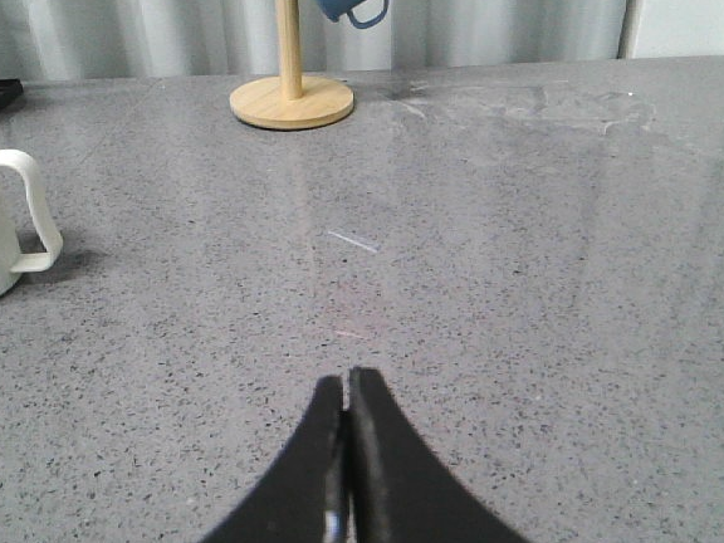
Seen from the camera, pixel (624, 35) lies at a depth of 29.7 in.
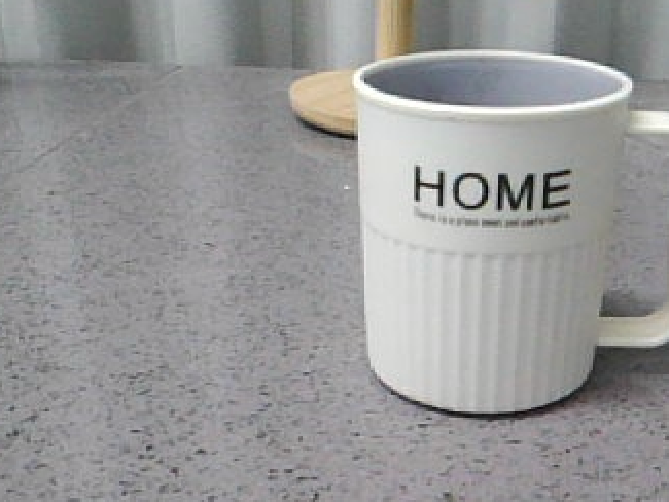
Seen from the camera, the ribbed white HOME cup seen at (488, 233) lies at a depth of 11.1 in.
